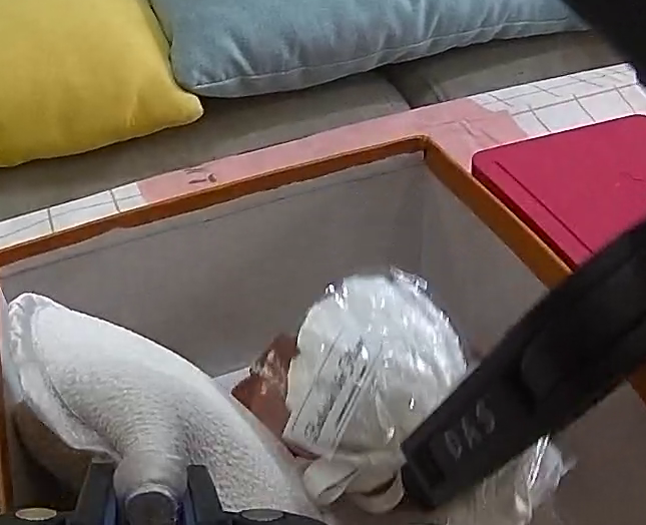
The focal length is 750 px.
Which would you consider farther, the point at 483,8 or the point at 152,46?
the point at 483,8

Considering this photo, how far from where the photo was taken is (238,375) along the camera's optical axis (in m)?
0.39

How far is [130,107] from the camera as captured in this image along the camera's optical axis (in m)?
0.56

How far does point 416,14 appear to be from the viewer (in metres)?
0.62

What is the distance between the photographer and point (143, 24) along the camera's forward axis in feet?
1.95

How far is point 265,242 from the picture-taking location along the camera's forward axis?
35.0 centimetres

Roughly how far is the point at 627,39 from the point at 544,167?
6.80 inches

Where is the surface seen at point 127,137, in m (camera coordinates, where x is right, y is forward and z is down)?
(-0.152, 0.573, -0.100)

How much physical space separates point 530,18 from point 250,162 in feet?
1.08

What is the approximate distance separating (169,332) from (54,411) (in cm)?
21.0

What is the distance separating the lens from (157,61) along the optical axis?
0.57 meters

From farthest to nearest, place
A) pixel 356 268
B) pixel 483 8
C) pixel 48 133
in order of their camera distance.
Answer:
pixel 483 8, pixel 48 133, pixel 356 268

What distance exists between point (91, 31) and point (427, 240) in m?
0.35

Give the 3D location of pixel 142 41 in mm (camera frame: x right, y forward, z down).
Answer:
(-140, 575, -181)

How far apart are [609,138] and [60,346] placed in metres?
0.29

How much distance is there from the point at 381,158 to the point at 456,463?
0.20m

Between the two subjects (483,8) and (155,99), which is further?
(483,8)

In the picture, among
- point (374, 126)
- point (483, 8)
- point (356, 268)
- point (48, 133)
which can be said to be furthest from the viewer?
point (483, 8)

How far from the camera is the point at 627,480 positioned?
10.10 inches

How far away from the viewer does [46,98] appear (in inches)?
21.13

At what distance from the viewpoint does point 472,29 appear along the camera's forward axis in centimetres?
66.1

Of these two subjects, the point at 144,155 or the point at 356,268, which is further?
the point at 144,155

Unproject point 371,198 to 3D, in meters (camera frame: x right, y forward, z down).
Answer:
(0.024, 0.358, -0.030)
